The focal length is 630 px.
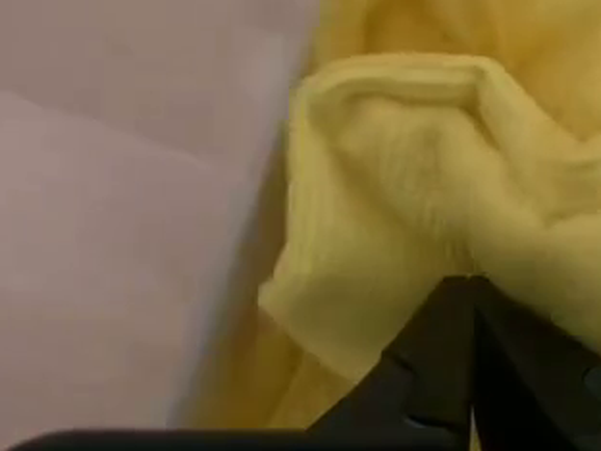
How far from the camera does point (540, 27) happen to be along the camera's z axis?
0.111m

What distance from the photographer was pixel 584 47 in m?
0.105

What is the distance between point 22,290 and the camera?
0.520ft

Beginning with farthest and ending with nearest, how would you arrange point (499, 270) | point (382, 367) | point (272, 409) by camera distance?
1. point (272, 409)
2. point (499, 270)
3. point (382, 367)

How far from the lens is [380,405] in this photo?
0.207 feet

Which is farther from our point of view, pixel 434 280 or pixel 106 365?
pixel 106 365

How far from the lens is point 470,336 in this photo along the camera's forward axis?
7.9cm

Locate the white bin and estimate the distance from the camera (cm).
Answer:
[49, 132], 16.0 cm

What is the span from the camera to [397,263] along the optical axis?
0.104m

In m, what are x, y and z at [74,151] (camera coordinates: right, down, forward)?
(-0.052, -0.018, 0.159)

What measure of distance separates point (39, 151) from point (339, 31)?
0.081m

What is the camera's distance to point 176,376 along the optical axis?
153 mm

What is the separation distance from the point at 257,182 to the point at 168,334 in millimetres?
41

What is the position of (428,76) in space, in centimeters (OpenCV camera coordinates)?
(2.2, -2.5, 10.3)

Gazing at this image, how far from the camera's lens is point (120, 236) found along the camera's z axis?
0.157 m

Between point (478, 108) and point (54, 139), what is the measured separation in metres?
0.105

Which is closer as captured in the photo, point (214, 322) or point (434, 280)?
point (434, 280)

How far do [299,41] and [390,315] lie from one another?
0.080 meters
